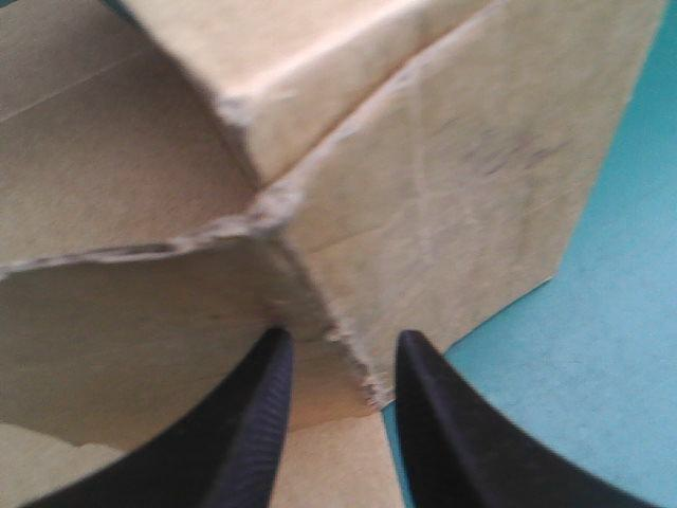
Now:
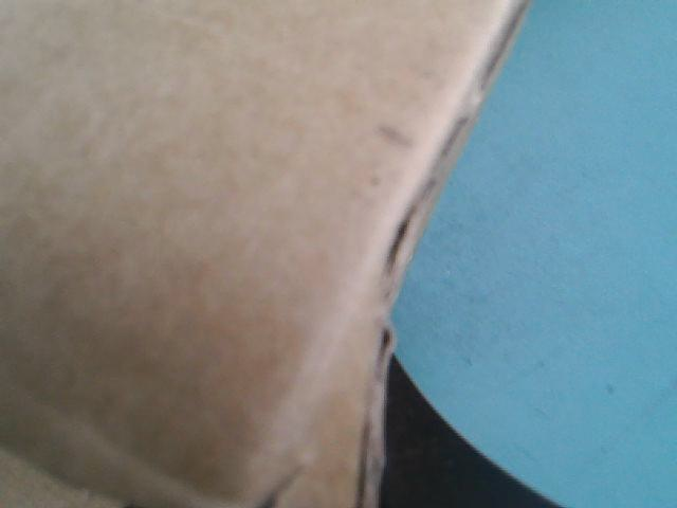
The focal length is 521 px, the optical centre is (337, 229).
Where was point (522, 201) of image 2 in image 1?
[666, 352]
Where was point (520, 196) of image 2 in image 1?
[665, 345]
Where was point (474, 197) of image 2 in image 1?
[603, 335]
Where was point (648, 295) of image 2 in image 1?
out of view
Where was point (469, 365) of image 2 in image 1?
out of view
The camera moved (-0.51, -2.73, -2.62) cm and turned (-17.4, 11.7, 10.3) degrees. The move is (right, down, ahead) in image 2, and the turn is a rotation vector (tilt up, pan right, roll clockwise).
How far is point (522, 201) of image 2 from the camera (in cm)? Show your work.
Same point in image 1: (666, 352)
Lens distortion: small
Without the rotation = (666, 352) rotated by (17.4, -11.7, -10.3) degrees = (532, 142)
Disparity in y = 142 - 201 = -59 px
Pixels from centre = 142 - 229 = -87 px
Depth = (focal length * move down - pixels from centre * move ahead) / disparity = (521 * (-2.73) - (-87) * (-2.62)) / (-59) = (-1422.33 - 227.94) / (-59) = -1650.27 / (-59) = 28.0 cm
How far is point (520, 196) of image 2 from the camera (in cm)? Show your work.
Same point in image 1: (665, 345)
Lens distortion: small
Without the rotation = (665, 345) rotated by (17.4, -11.7, -10.3) degrees = (531, 136)
Disparity in y = 136 - 196 = -60 px
Pixels from centre = 136 - 229 = -93 px
Depth = (focal length * move down - pixels from centre * move ahead) / disparity = (521 * (-2.73) - (-93) * (-2.62)) / (-60) = (-1422.33 - 243.66) / (-60) = -1665.99 / (-60) = 27.8 cm
